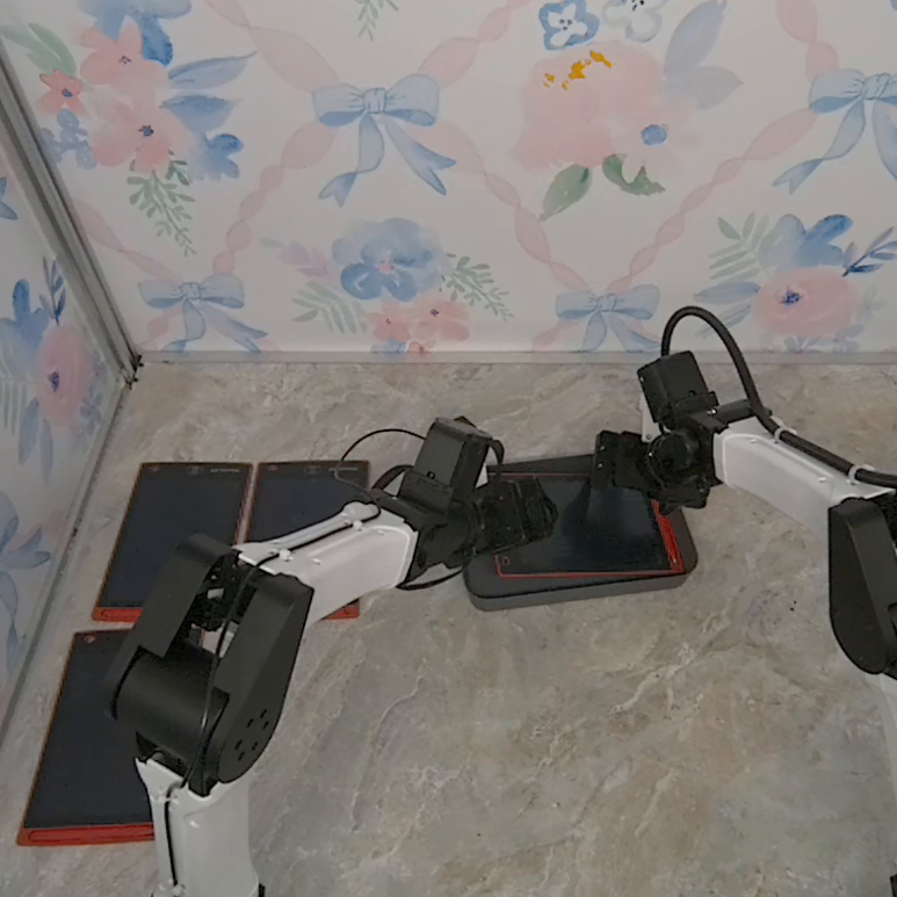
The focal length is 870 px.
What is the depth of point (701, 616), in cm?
98.0
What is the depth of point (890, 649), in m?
0.605
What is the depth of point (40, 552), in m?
1.054
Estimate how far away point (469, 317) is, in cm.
121.9
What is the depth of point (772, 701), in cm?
91.6
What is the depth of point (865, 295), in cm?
119.1
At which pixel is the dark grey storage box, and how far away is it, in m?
(479, 580), 0.990 m
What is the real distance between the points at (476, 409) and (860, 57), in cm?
61.0
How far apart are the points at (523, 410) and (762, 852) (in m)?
0.600
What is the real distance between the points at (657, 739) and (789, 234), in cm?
65.2
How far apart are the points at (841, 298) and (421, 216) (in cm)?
58.2
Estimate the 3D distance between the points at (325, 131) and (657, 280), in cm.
46.9
